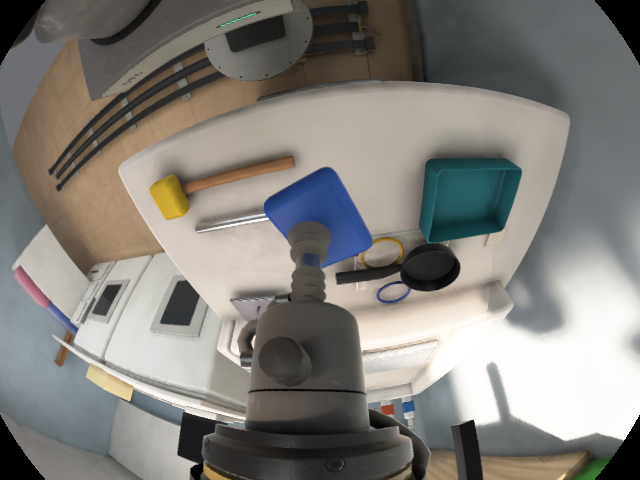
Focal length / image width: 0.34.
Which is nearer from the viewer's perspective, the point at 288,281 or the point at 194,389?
the point at 288,281

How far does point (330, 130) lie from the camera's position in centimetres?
23.4

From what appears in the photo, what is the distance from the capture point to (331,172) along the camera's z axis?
0.338 ft

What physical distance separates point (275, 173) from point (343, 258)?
17.9 centimetres

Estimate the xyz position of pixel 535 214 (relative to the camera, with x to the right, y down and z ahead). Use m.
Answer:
(0.463, -0.055, 0.308)

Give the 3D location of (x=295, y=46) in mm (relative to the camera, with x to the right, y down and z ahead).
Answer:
(-91, -722, 592)

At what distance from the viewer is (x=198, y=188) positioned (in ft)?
0.851

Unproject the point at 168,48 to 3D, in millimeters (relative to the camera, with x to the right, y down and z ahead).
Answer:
(-171, -216, 136)

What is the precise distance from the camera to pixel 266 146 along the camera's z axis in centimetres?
24.5

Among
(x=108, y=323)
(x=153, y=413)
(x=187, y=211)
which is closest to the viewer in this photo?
(x=187, y=211)

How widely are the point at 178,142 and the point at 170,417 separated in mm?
3858

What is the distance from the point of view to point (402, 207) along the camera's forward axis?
0.305 meters

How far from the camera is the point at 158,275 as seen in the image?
4.436 feet

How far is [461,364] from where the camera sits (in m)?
0.819

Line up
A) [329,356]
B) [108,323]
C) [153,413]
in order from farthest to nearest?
[153,413]
[108,323]
[329,356]

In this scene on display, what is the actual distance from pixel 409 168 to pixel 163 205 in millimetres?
340

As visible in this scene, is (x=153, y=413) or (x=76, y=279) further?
(x=153, y=413)

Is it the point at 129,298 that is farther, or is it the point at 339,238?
the point at 129,298

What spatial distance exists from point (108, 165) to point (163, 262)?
91.2 cm

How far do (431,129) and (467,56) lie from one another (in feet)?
2.079

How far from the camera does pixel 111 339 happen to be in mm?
919

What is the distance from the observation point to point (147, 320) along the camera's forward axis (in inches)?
40.75

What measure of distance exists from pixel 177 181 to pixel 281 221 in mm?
230
